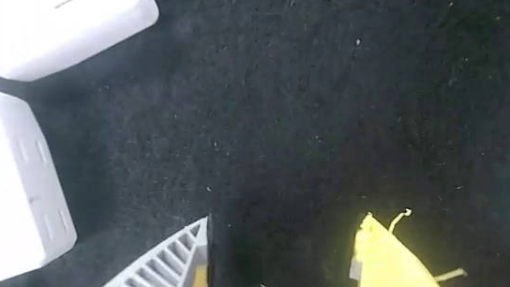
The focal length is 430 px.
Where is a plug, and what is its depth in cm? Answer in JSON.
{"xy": [19, 221], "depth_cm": 11.1}
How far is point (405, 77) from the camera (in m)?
0.142
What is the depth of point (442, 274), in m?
0.143
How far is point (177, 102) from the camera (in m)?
0.139
